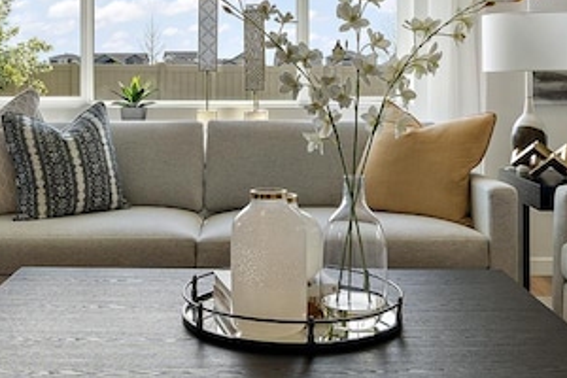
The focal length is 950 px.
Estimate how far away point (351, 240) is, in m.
2.002
